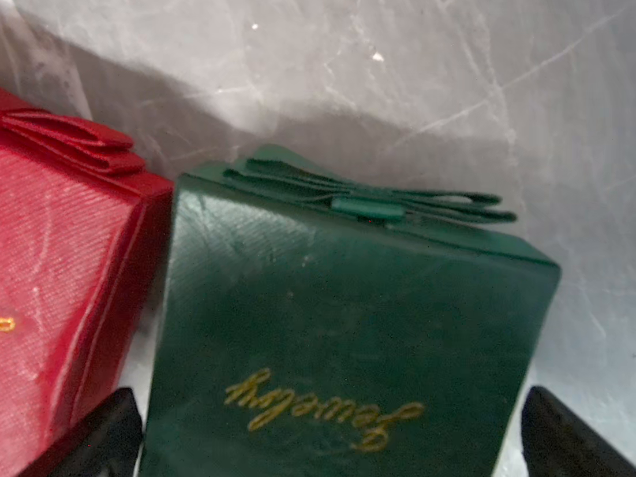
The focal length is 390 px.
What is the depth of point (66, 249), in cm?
8.5
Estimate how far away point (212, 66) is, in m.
0.114
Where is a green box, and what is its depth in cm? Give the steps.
Position in the image: (326, 330)
Endpoints: (160, 335), (521, 390)
Apparent size = √((521 − 160)² + (390 − 335)²) = 365 px
Physical size ≈ 8.0 cm
Distance from the camera = focal length × physical size ÷ apparent size = 390 × 8.0 ÷ 365 = 8.5 cm
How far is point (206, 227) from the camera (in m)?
0.081
